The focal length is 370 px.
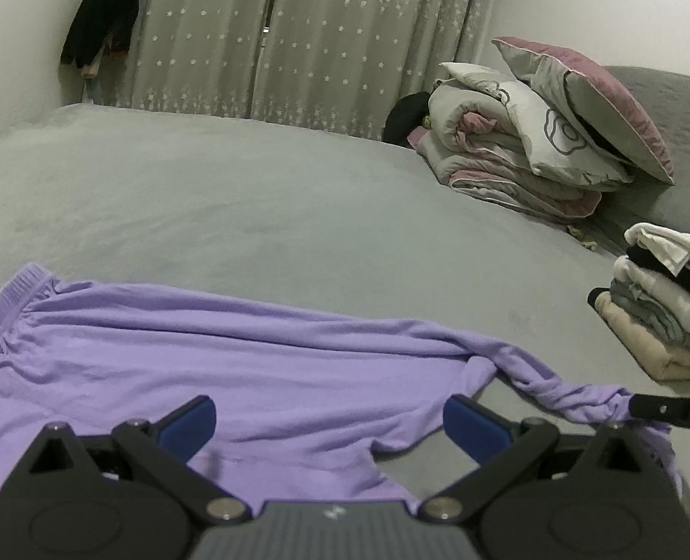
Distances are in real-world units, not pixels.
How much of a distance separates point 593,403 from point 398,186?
603 millimetres

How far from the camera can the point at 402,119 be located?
1.806 metres

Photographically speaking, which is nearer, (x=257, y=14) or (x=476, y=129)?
(x=476, y=129)

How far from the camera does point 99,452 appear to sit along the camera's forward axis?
0.071 meters

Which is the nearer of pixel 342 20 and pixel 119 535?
pixel 119 535

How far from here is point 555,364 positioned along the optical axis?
0.988ft

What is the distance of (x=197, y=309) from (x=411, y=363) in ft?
0.502

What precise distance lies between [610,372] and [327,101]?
231.4 centimetres

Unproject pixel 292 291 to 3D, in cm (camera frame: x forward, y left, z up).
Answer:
(30.5, 4.4, -1.0)

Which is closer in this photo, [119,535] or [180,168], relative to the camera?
[119,535]

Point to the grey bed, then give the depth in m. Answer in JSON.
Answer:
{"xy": [228, 196], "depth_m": 0.476}

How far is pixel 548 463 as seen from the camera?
77mm

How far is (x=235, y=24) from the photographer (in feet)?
6.177

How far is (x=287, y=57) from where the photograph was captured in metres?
2.040

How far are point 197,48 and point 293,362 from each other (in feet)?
8.208

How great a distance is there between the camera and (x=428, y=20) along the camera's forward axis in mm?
1960

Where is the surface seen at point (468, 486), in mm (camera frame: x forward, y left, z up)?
(62, -25, -41)

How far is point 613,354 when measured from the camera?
352 mm
